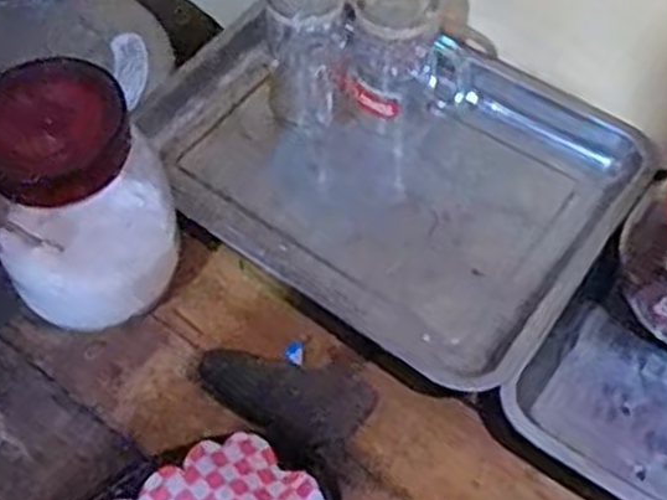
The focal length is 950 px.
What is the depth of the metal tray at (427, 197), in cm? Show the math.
Edge pixels: (210, 42), (579, 286)
True size ≈ 36.9 cm
Size in the image = sqrt((579 - 210)^2 + (286 - 42)^2) = 442 px
Depth = focal length * true size / size in the image = 950 * 36.9 / 442 = 79.3 cm
